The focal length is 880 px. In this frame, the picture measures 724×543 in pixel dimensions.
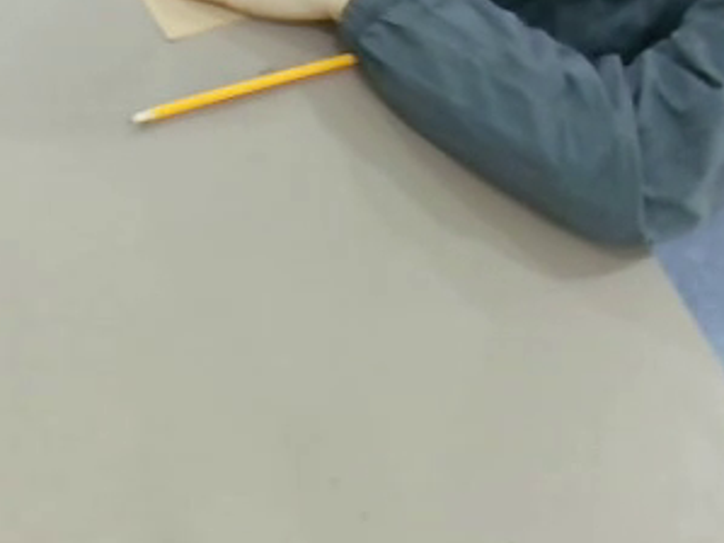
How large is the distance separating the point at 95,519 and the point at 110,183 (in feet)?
0.70

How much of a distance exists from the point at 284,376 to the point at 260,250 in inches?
3.27

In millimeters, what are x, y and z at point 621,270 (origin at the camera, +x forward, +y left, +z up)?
(593, -180, 3)

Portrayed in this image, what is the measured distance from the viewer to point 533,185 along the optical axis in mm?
560

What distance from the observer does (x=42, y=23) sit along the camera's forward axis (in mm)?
589

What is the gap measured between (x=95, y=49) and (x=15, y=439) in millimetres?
284

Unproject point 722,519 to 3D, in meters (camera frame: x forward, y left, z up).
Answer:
(0.524, -0.238, -0.154)

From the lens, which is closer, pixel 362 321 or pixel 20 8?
pixel 362 321

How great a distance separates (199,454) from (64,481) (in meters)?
0.08

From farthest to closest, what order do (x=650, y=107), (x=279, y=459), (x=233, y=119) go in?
(x=233, y=119)
(x=650, y=107)
(x=279, y=459)

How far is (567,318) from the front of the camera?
56.5 cm

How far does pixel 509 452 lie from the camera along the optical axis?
51.4cm

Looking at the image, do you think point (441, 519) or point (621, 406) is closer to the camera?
point (441, 519)

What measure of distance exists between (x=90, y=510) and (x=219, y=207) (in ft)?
0.67

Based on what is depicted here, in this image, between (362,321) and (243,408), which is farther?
(362,321)

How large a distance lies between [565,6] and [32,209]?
0.45 meters

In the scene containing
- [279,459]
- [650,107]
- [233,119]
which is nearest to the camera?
[279,459]

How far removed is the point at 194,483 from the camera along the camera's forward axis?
465 millimetres

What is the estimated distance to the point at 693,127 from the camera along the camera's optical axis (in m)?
0.53

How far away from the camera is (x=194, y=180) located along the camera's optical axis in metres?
0.55

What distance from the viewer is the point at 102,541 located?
1.441ft

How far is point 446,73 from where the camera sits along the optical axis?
21.69 inches

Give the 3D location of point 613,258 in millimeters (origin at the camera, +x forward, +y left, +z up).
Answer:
(596, -175, 11)
